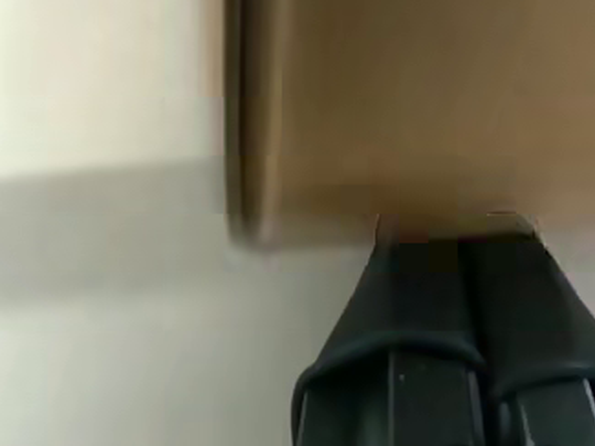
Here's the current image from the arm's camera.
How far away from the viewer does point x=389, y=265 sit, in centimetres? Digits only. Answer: 7.1
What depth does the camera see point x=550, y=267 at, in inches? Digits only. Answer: 2.7
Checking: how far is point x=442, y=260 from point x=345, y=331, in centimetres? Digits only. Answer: 1.2
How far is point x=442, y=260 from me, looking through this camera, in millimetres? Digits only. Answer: 71
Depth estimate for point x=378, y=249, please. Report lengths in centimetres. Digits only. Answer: 7.2
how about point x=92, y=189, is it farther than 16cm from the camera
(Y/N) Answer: N
